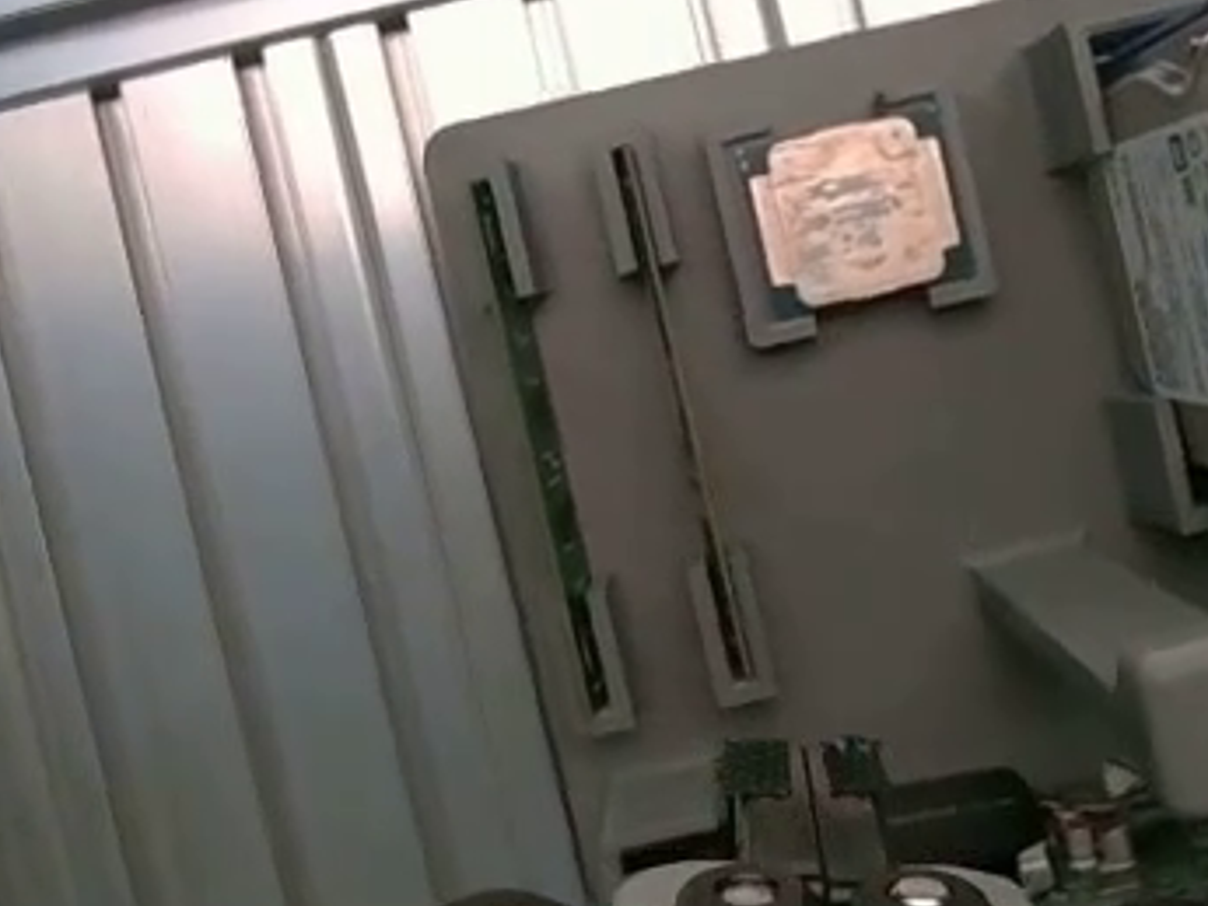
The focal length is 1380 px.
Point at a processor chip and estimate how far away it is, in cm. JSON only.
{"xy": [856, 197], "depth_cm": 35.0}
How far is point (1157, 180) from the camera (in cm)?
30.7
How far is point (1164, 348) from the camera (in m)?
0.327
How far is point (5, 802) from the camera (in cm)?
36.9
